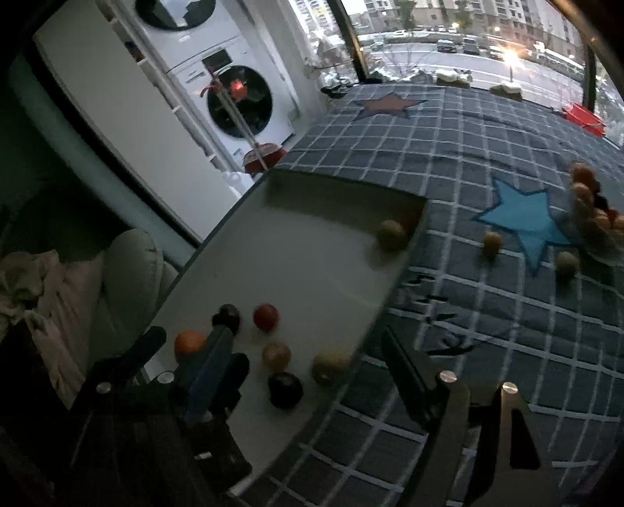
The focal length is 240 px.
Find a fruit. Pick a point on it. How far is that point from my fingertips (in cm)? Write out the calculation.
Where the fingertips would meet: pixel (307, 333), depth ≈ 12.9 cm
Fruit: pixel (265, 316), depth ≈ 19.9 cm
Ahead = object depth - fingertip depth = 19.9 - 12.9 = 7.0 cm
Right of the fingertips ≈ -3.5 cm
Down from the fingertips ≈ 0.5 cm
Straight-line distance = √(ahead² + right² + down²) = √(7.0² + (-3.5)² + 0.5²) = 7.8 cm
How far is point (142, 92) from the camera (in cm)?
51.1
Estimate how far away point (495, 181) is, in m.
0.203
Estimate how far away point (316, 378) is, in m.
0.157
